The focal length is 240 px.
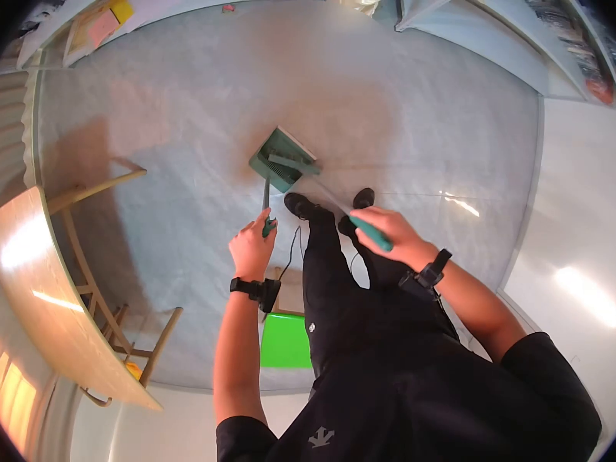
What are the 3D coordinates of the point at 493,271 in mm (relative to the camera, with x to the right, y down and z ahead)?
(1710, 353, 1666)

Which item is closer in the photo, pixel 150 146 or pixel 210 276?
pixel 150 146

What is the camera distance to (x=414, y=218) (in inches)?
53.91

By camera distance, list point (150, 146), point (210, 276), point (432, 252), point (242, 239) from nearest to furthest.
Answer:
point (432, 252)
point (242, 239)
point (150, 146)
point (210, 276)

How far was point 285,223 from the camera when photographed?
1214mm

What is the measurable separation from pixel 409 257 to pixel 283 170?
796 millimetres

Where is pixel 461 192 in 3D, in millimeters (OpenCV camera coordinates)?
(1019, -266, 1323)

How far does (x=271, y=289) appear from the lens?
0.456 metres

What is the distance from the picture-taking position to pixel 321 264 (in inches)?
29.32

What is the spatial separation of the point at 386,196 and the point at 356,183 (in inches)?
8.13

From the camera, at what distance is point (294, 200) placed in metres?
1.182

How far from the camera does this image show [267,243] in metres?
0.469

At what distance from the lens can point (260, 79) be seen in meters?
0.985

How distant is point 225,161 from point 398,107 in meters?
0.937

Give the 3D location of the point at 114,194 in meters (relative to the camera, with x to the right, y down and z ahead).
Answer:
(-1.129, -0.225, 1.023)

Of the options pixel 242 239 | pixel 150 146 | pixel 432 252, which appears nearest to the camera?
pixel 432 252

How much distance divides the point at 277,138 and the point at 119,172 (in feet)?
2.985

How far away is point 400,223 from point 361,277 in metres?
0.748

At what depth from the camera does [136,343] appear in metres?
1.524

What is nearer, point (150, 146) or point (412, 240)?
point (412, 240)

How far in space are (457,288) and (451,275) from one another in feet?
0.084

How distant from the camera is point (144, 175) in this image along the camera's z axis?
1.051 meters

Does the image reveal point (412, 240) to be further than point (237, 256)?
No
